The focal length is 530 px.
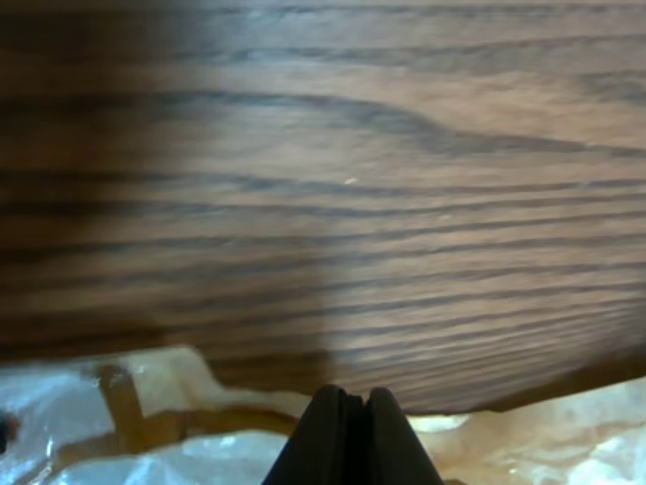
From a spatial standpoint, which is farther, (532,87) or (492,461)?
(492,461)

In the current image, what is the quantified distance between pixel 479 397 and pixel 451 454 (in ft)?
0.05

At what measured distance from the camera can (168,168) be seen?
0.282 ft

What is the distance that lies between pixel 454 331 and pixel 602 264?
4.4 centimetres

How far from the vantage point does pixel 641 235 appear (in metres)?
0.13

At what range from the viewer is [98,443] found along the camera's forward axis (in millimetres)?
98

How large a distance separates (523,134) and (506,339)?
0.166ft

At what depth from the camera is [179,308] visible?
0.314 ft

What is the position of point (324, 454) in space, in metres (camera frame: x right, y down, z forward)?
(0.000, 0.027, 0.069)

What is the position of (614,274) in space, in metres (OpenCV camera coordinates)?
(0.076, 0.008, 0.133)

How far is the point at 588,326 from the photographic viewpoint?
137mm

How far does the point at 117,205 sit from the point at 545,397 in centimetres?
11.9

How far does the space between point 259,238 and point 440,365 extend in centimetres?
5.5

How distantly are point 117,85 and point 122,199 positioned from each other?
1.8 cm

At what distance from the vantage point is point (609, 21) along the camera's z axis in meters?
0.10

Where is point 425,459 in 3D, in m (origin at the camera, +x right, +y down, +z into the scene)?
(0.013, 0.028, 0.067)

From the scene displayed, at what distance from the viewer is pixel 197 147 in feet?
0.28

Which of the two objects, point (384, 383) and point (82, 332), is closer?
point (82, 332)

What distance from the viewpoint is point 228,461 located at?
10.7 centimetres

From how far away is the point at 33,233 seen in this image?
83 mm
